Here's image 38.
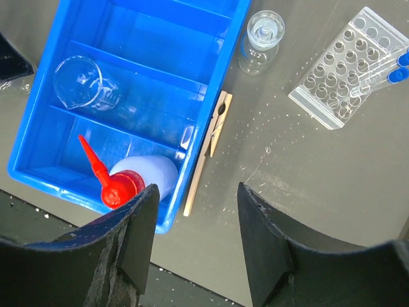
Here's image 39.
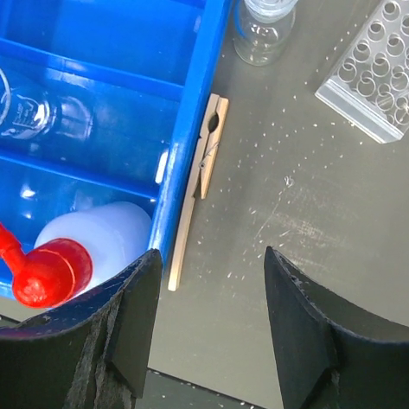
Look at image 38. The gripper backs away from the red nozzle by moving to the right.
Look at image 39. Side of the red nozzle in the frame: left.
